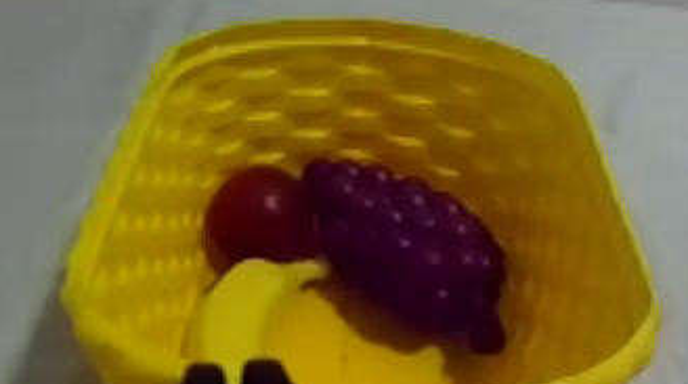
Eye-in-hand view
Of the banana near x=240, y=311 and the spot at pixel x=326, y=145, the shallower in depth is the banana near x=240, y=311.
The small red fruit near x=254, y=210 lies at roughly thirty-seven centimetres from the camera.
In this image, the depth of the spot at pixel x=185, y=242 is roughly thirty-six centimetres.
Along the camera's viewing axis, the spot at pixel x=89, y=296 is twenty-three centimetres out.
